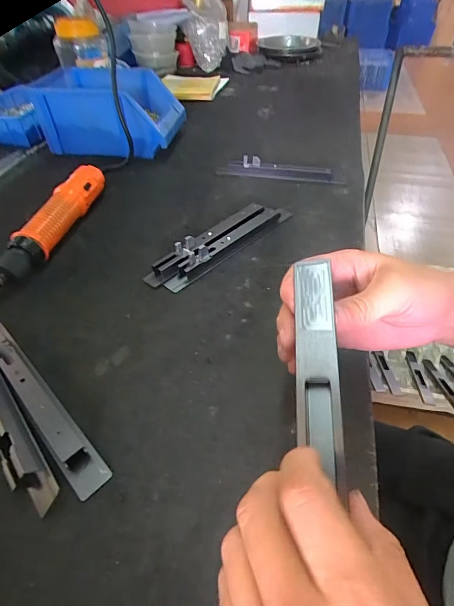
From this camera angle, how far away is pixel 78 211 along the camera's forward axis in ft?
1.60

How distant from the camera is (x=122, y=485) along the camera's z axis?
10.27 inches

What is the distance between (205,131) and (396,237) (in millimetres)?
1221

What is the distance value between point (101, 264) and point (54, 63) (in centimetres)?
67.7

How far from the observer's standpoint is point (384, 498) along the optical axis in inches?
14.55

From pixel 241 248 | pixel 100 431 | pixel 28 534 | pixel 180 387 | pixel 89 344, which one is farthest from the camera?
pixel 241 248

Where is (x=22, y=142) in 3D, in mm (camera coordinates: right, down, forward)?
(-390, -306, 675)

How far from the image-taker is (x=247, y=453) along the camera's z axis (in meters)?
0.28

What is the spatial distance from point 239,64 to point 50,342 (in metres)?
0.99

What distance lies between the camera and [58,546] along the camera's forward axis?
0.24 m

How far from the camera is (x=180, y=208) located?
0.53 metres

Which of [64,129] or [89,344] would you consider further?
[64,129]

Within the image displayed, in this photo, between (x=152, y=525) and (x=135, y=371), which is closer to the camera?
(x=152, y=525)

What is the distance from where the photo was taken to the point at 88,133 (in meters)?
0.62

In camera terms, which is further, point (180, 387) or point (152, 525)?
point (180, 387)

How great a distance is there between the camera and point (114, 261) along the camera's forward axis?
1.454 feet

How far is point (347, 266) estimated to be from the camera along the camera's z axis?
0.894ft

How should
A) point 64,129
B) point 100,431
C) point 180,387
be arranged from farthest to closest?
1. point 64,129
2. point 180,387
3. point 100,431

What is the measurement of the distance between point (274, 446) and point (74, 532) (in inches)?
6.03

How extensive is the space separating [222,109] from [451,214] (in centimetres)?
145.7

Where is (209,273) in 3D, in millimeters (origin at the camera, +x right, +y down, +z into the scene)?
(-21, -35, 422)

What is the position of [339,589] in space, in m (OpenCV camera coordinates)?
(0.040, 0.101, 0.125)

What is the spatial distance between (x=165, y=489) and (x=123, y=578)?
0.06m
